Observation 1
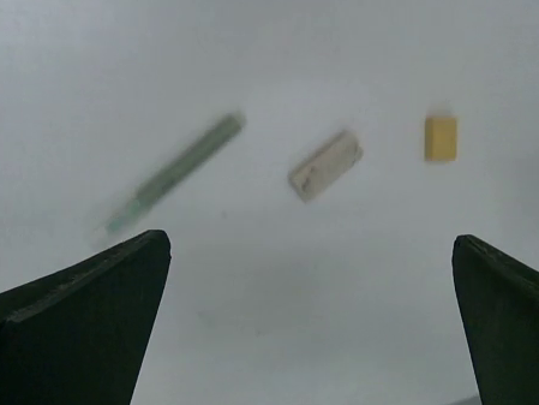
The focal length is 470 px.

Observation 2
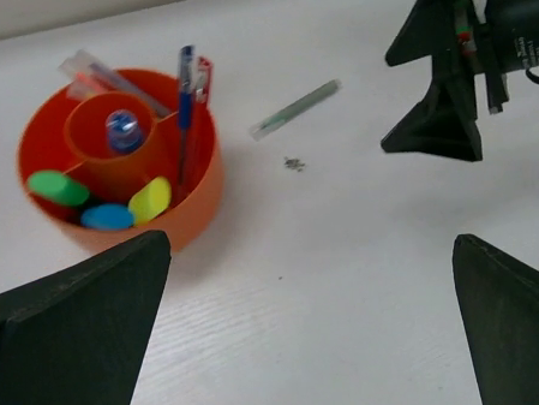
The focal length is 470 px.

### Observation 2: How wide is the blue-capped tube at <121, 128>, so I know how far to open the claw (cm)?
2.4

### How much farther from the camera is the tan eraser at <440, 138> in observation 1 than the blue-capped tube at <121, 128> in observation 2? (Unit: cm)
5.8

